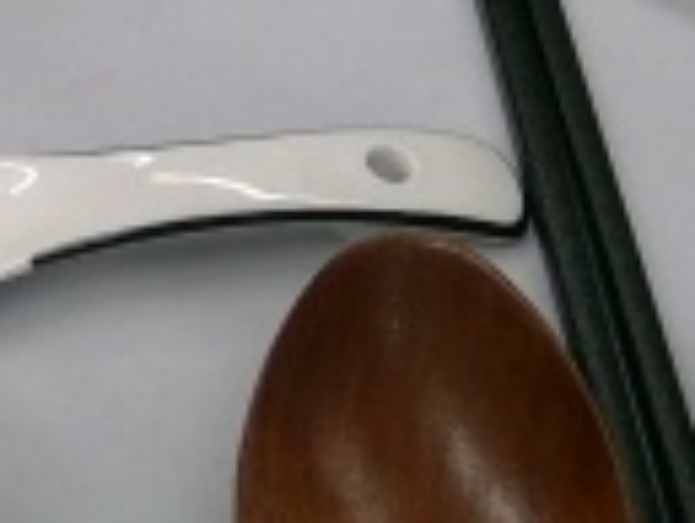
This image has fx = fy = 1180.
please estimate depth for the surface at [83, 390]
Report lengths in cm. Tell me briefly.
In camera coordinates, the surface at [83, 390] has a depth of 15.4 cm.
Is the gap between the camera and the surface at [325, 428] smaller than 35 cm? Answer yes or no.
yes
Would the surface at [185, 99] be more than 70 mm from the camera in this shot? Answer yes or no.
yes
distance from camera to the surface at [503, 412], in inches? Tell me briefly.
From where the picture was taken, the surface at [503, 412] is about 5.6 in away.
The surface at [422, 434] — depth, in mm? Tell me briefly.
The z-distance from the camera to the surface at [422, 434] is 142 mm.
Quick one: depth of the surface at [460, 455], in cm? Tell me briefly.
The surface at [460, 455] is at a depth of 14.2 cm.
